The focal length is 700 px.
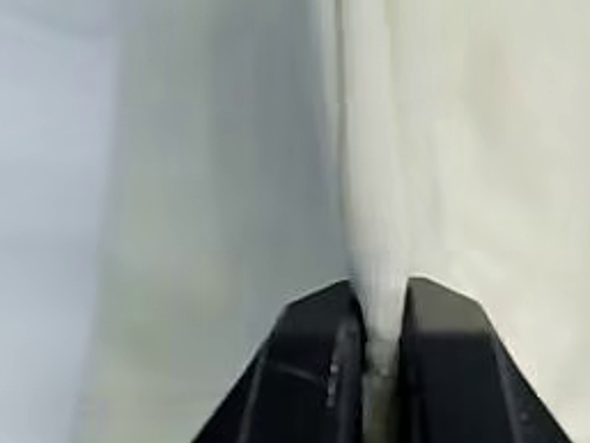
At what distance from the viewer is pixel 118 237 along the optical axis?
207 mm

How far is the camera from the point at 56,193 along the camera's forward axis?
0.21 m

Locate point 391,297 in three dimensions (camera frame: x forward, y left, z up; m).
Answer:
(0.083, -0.012, -0.009)

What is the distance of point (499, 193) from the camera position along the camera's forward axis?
0.21m

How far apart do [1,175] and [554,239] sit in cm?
16.5

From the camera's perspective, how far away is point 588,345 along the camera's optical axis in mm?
207

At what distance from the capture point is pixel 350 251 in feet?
0.28

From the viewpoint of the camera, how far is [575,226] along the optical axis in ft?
0.70

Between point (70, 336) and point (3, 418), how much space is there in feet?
0.09

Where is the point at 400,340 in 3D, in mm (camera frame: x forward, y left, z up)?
(80, -12, -14)

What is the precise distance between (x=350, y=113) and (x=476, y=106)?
14.0 cm

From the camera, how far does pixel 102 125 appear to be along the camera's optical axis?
215mm

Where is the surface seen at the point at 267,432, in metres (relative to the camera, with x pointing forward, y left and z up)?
(0.065, 0.002, -0.020)

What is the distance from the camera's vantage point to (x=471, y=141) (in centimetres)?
21.7

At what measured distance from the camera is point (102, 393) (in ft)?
0.65

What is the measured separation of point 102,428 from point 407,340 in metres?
0.14
